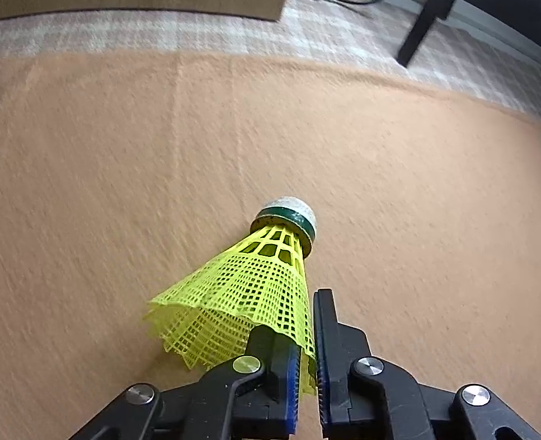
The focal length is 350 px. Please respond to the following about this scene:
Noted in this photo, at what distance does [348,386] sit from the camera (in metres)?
0.078

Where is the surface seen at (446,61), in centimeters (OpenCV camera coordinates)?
(17.7, -16.2, 29.2)

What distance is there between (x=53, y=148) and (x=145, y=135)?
0.165 ft

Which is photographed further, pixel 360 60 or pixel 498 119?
pixel 498 119

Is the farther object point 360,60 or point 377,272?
point 360,60

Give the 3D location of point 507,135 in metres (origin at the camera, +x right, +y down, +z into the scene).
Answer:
(0.224, -0.080, 0.264)

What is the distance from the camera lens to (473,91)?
282mm

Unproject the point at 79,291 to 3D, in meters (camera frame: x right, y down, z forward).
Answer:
(-0.080, 0.030, 0.126)

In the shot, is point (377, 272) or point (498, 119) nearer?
point (377, 272)

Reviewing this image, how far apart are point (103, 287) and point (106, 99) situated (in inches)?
3.98

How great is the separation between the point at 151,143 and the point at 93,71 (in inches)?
2.63

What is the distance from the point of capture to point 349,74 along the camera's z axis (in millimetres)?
226

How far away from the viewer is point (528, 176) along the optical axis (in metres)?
0.249

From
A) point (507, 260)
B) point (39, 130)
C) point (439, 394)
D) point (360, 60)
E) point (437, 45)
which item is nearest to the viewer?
point (439, 394)

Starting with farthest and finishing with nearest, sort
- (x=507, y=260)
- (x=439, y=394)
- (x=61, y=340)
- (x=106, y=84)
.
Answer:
1. (x=507, y=260)
2. (x=106, y=84)
3. (x=61, y=340)
4. (x=439, y=394)

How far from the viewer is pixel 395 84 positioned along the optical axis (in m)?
0.237

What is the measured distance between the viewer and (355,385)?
0.252ft

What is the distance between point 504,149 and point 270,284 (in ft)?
0.885

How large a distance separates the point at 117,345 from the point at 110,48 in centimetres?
17.3

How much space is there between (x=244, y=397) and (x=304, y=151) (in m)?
0.137

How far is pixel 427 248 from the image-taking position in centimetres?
18.1

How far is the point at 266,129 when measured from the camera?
18.5 cm

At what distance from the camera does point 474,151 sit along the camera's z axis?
0.768 ft
